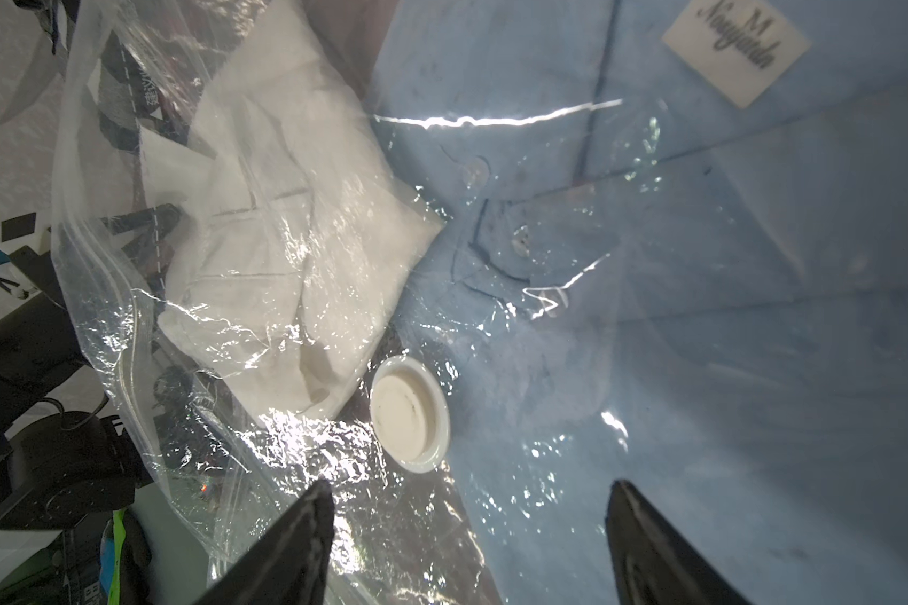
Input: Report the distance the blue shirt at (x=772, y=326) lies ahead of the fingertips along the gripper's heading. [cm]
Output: 3.6
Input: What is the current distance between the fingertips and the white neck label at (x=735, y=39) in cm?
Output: 14.1
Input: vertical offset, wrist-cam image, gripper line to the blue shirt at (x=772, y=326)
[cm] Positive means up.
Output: +2.6
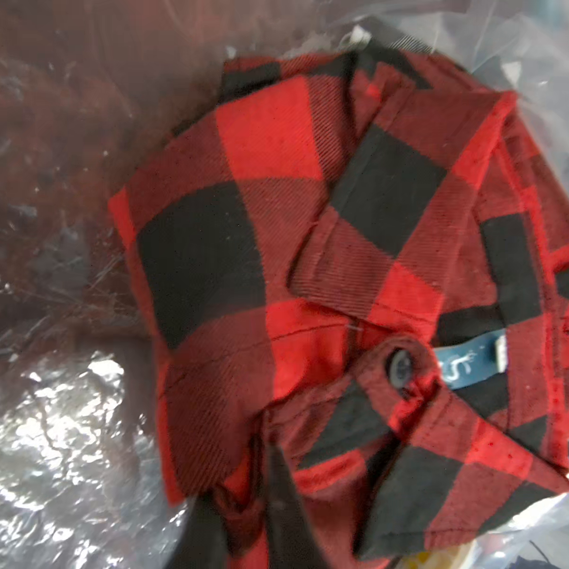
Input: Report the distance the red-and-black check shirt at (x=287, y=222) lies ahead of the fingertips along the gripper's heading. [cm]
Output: 3.6
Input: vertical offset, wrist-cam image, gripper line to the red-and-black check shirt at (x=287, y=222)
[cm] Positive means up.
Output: +5.8
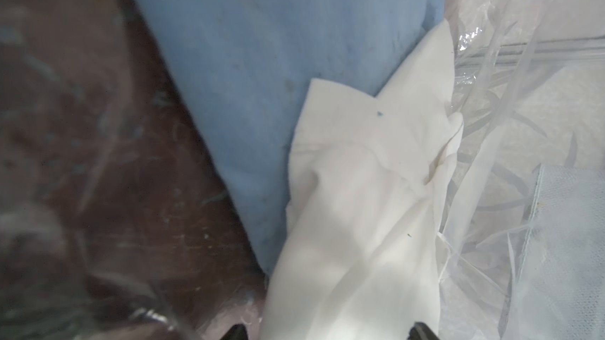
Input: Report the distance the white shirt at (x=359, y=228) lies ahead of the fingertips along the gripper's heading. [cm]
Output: 2.4
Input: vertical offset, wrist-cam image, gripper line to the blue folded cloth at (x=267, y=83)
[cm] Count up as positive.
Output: +8.5
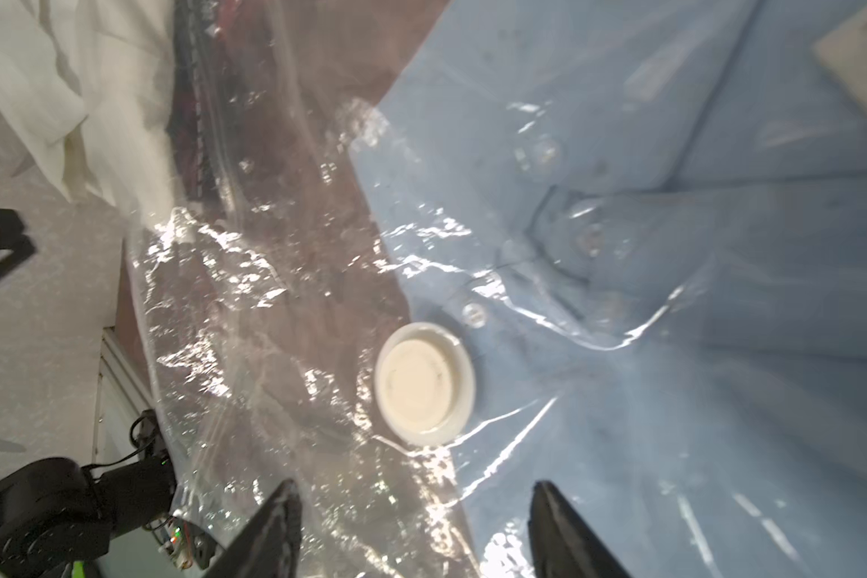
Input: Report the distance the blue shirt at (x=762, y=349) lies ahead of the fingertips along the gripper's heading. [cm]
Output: 4.5
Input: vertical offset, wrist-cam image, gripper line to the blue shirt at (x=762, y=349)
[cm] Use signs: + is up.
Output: +0.9
